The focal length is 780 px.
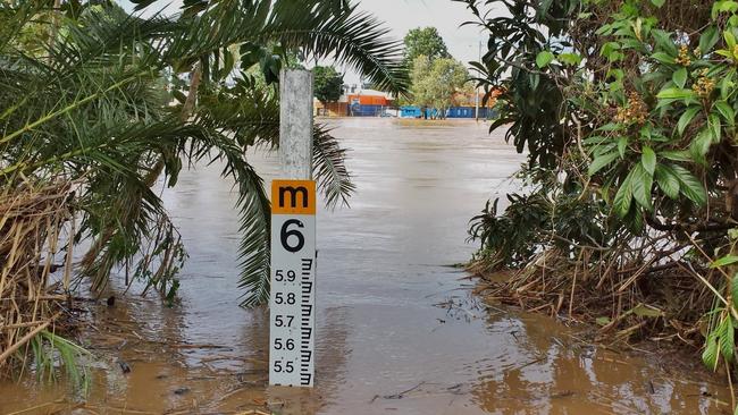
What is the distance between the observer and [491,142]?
34.4 metres

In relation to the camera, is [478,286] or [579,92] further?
[478,286]

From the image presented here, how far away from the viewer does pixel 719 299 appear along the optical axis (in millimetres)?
4562

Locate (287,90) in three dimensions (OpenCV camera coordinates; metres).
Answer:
(-0.47, -0.67, 4.49)

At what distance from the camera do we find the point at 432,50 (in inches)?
3014

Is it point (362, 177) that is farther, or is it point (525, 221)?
point (362, 177)

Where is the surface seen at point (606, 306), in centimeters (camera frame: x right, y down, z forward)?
(189, 79, 620)

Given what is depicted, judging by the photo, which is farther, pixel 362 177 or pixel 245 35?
pixel 362 177

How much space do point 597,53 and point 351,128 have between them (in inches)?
1577

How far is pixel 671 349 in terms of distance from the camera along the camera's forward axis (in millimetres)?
5363

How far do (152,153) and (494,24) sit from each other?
9.08ft

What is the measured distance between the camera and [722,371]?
479 centimetres

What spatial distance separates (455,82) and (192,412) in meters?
61.2

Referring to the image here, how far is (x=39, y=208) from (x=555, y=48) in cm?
373

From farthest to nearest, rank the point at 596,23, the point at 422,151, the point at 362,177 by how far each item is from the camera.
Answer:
the point at 422,151, the point at 362,177, the point at 596,23

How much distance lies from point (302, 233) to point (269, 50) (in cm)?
161

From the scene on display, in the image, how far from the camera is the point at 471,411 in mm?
4328

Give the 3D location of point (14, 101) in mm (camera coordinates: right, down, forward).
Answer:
(-2036, -609, 4488)

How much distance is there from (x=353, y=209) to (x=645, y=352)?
726 cm

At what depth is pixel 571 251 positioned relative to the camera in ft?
21.9

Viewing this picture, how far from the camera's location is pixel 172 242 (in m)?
6.16

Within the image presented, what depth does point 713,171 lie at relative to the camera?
4746 mm

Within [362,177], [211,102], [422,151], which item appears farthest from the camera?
[422,151]
